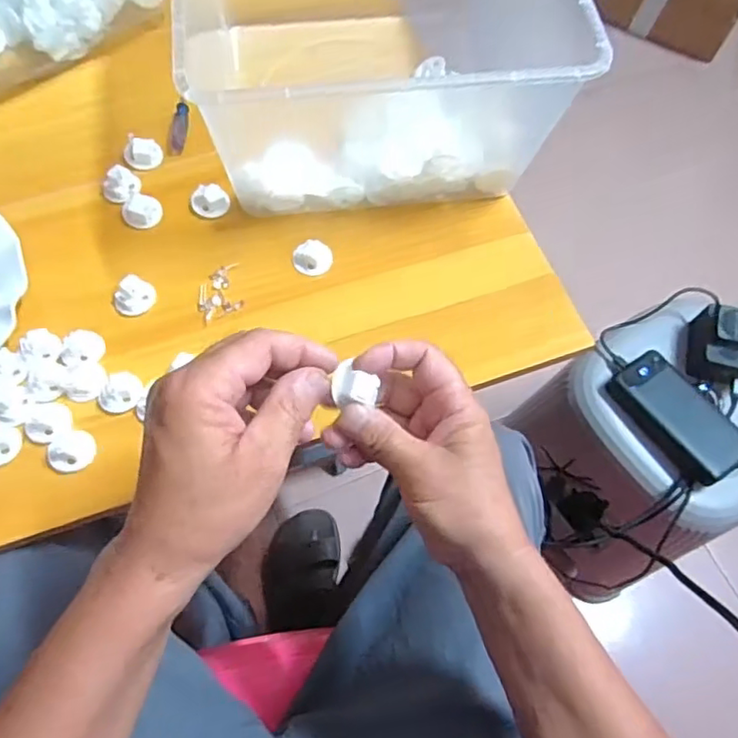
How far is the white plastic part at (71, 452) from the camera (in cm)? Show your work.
Edges: (45, 451), (97, 451)
Physical size: about 3.8 cm
Apparent size = 97 - 45 = 52 px
Focal length: about 600 px
Depth = focal length * physical size / apparent size = 600 * 3.8 / 52 = 43.8 cm
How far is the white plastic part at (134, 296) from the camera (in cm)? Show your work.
Edges: (112, 296), (157, 296)
Physical size: about 3.6 cm
Apparent size = 157 - 112 = 45 px
Depth = focal length * physical size / apparent size = 600 * 3.6 / 45 = 48.0 cm
